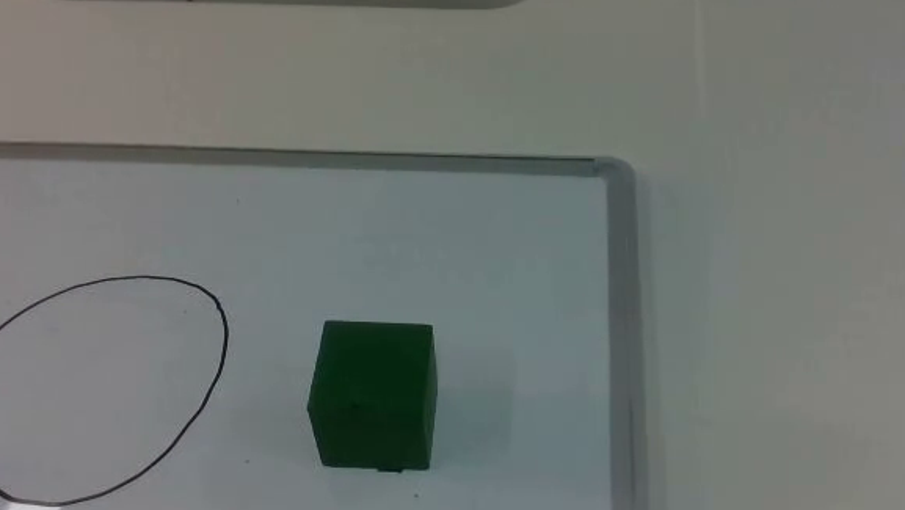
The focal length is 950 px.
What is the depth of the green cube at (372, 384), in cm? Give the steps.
Actual size ≈ 6.6 cm
Opposite edges: (369, 467), (375, 322)
Size in the image = sqrt((375 - 369)^2 + (467 - 322)^2) = 145 px
Distance = focal length * actual size / size in the image = 950 * 6.6 / 145 = 43.2 cm
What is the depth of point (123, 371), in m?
0.482
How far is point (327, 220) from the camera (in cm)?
54.9
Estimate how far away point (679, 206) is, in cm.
55.4
